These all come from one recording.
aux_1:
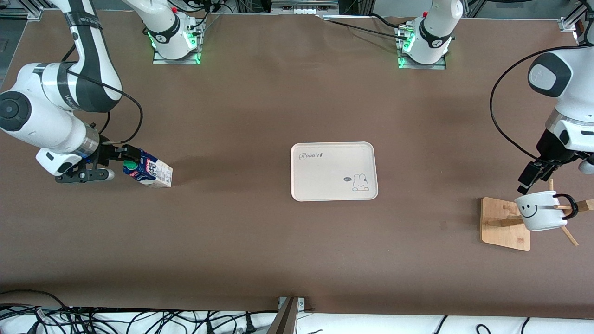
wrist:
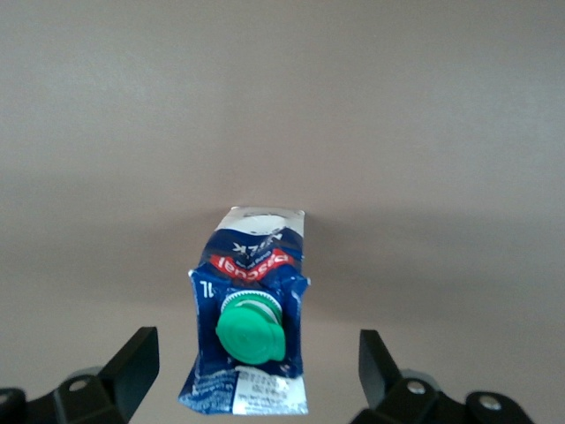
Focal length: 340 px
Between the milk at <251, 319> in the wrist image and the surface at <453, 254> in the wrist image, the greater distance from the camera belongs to the surface at <453, 254> in the wrist image.
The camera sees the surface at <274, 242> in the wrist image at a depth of 21.4cm.
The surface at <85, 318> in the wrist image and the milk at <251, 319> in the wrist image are 30.7cm apart.
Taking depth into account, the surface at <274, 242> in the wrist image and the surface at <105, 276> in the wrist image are 24.8cm apart.
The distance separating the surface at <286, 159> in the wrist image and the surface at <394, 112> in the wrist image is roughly 11.5cm.
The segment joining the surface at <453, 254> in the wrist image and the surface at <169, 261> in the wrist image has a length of 30.2cm.
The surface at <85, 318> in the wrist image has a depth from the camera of 37.7cm.
